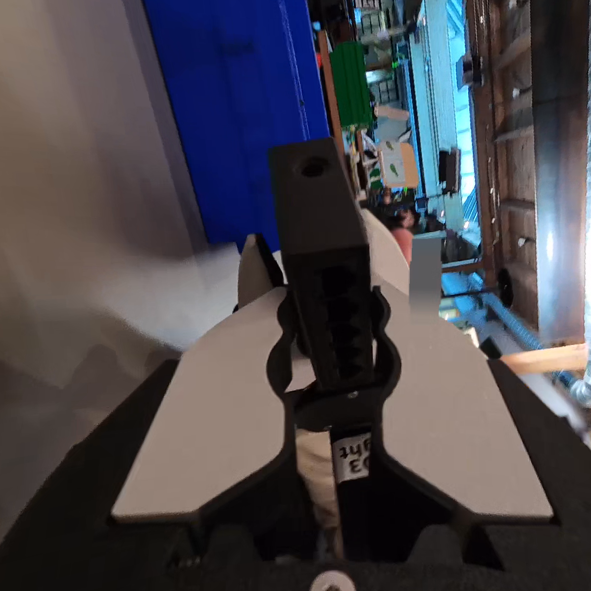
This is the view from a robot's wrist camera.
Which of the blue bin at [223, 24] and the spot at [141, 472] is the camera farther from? The blue bin at [223, 24] lies farther out.
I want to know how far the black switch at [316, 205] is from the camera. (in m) I'd say 0.117 m.
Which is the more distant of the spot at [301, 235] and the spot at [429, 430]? The spot at [301, 235], by depth.
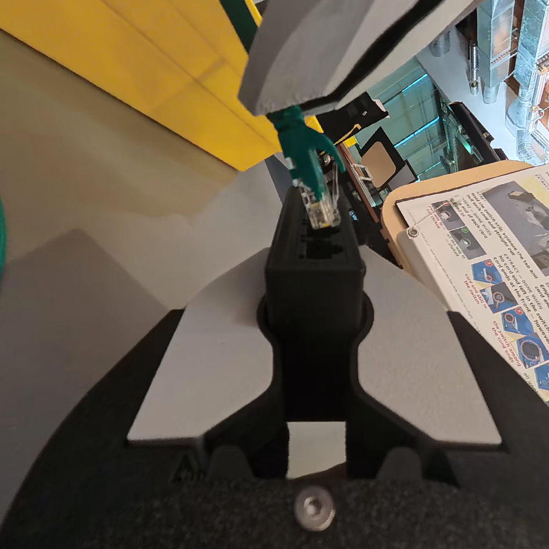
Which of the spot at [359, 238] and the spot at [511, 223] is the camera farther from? The spot at [359, 238] lies farther out.
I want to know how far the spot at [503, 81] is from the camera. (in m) I'd say 4.414 m.
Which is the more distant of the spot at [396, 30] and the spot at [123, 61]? The spot at [123, 61], by depth.
